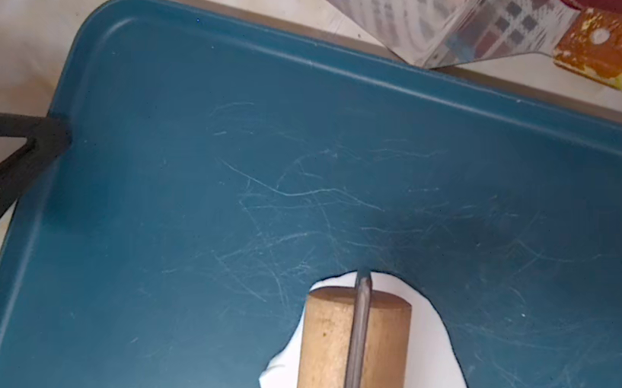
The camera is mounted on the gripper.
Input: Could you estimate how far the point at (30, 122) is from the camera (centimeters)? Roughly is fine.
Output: ~28 centimeters
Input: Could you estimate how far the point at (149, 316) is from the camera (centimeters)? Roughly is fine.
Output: ~27 centimeters
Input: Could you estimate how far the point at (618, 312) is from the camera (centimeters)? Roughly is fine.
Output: ~22 centimeters
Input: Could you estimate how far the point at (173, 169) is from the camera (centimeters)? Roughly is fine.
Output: ~29 centimeters
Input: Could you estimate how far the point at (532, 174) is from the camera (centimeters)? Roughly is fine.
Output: ~24 centimeters
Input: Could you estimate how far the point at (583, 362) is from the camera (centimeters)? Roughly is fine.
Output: ~22 centimeters
